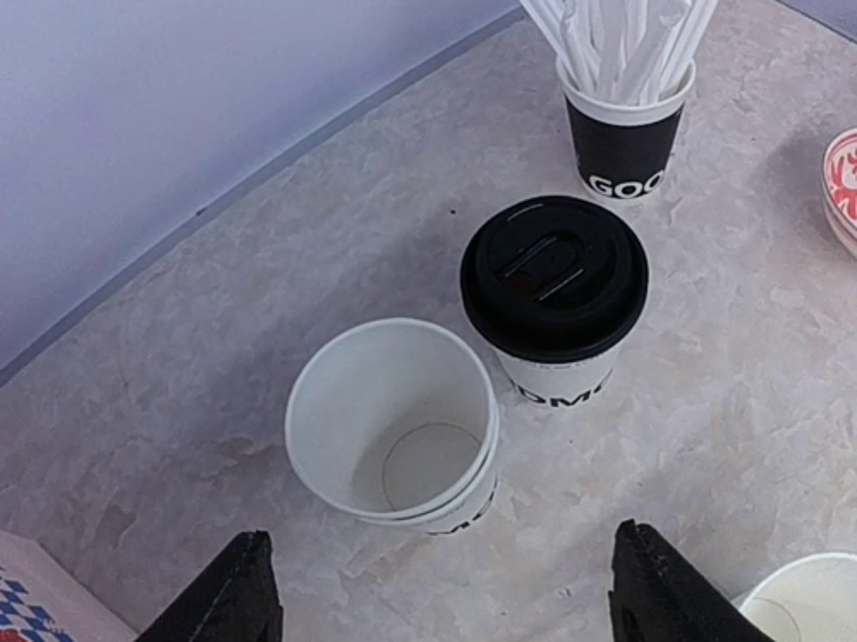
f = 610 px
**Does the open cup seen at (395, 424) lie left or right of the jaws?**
left

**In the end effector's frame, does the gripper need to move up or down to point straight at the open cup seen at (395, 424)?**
down

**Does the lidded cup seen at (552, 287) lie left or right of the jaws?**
right

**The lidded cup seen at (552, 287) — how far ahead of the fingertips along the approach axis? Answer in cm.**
17.0 centimetres

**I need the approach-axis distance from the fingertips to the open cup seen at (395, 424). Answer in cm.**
20.8 centimetres

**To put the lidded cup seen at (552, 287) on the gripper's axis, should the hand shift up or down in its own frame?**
down

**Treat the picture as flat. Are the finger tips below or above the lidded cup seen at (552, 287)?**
below

